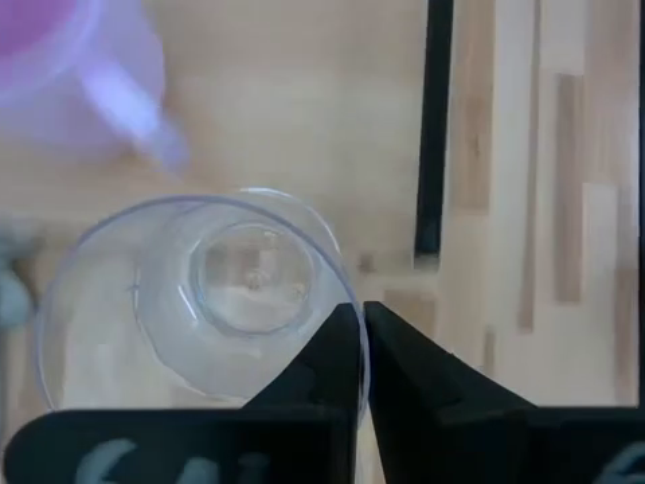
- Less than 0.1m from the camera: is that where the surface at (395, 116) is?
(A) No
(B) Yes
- (A) No
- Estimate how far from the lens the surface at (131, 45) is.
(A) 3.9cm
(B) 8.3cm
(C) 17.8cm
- (C) 17.8cm
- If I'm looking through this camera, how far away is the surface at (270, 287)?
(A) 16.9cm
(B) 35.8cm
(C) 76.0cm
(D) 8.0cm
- (A) 16.9cm
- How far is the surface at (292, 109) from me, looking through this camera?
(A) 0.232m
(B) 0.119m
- (A) 0.232m
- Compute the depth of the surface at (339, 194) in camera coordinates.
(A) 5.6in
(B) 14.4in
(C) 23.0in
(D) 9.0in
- (D) 9.0in
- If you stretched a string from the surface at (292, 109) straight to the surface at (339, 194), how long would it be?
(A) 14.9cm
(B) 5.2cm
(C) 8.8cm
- (B) 5.2cm
